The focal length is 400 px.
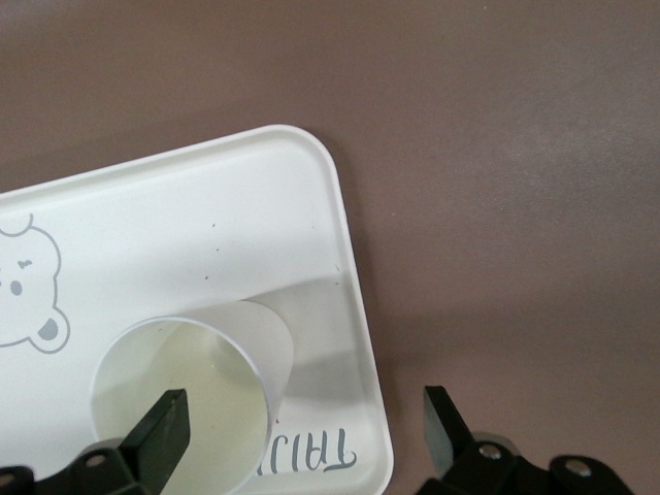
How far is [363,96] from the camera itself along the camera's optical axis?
220 millimetres

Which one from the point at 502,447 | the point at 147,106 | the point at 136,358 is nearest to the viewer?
the point at 502,447

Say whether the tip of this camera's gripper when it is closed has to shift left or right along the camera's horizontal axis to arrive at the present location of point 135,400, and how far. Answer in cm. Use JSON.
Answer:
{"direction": "left", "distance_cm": 7.9}

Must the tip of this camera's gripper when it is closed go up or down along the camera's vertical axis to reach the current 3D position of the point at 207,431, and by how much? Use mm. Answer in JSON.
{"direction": "down", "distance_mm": 29}

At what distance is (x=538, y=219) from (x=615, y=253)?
0.141 feet

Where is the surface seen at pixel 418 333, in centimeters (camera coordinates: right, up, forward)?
(4.8, -4.8, 22.5)

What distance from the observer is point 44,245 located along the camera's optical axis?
0.819 feet

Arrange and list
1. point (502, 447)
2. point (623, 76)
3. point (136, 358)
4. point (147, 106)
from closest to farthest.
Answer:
point (502, 447) < point (136, 358) < point (623, 76) < point (147, 106)

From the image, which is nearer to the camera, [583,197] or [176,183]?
[583,197]

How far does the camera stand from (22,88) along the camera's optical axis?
247 millimetres

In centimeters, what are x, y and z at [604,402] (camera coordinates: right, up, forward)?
(14.8, -8.3, 21.4)

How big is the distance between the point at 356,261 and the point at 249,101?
0.110 m

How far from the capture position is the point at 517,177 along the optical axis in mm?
213

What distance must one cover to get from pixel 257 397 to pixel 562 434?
17.1 cm

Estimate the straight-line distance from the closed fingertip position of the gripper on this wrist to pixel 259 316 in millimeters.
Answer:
58

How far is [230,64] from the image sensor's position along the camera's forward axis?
229 millimetres

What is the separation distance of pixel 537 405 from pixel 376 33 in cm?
22.3

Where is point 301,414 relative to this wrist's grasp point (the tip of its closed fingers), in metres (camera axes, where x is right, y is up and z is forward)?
(-0.007, -0.037, 0.070)

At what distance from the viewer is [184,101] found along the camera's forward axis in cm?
23.4

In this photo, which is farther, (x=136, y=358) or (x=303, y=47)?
(x=303, y=47)

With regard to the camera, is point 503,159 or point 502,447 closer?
point 502,447

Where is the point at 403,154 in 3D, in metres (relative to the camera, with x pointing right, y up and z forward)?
(0.039, 0.052, 0.220)

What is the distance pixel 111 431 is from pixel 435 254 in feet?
0.576

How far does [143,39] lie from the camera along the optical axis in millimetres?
234

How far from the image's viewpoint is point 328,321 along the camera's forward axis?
0.228m

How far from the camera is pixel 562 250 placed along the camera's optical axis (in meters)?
0.212

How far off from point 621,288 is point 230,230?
21.6 cm
